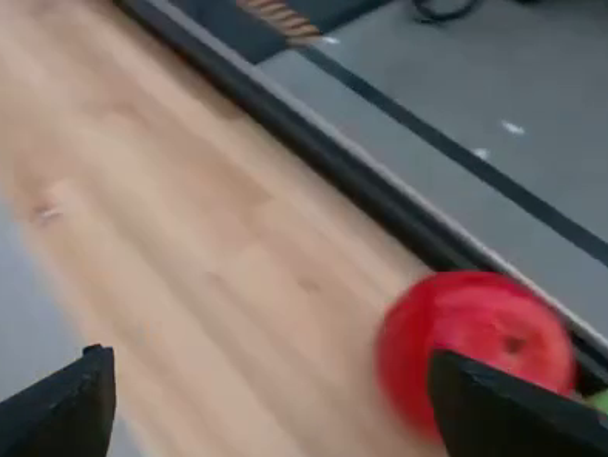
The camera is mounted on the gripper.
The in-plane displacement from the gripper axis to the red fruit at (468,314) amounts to 85 mm to the right and 28 mm down.
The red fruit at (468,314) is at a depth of 202 mm.
